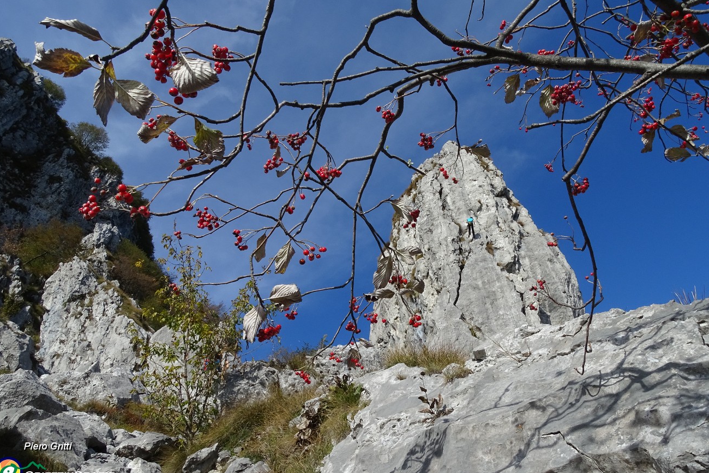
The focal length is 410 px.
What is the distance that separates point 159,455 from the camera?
6746 millimetres

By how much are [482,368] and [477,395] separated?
0.82 metres

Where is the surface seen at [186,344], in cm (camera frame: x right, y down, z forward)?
(-327, 211, 794)

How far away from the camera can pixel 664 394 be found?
2298 mm

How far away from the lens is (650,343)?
9.34ft

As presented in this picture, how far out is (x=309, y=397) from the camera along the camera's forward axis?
22.5 feet

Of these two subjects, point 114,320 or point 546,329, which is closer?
point 546,329

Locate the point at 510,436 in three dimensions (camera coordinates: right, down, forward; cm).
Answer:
(106, 135, 271)

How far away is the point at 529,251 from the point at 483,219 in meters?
1.88

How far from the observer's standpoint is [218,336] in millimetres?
8263

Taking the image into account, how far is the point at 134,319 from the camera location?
16902mm

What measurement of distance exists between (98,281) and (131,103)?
824 inches

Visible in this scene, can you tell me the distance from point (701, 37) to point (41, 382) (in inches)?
384

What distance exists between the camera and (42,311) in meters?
17.6

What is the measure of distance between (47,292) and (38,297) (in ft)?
1.19

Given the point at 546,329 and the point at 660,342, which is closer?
the point at 660,342

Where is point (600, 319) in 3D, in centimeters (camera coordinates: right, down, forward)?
(243, 82, 394)

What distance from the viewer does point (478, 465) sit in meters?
2.66

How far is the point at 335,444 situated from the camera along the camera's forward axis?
4765mm

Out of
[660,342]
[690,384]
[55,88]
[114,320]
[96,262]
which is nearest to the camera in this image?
[690,384]

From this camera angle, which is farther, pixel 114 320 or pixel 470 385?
pixel 114 320

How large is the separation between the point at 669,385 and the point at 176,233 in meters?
2.93

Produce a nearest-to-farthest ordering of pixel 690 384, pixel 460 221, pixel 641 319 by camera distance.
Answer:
1. pixel 690 384
2. pixel 641 319
3. pixel 460 221
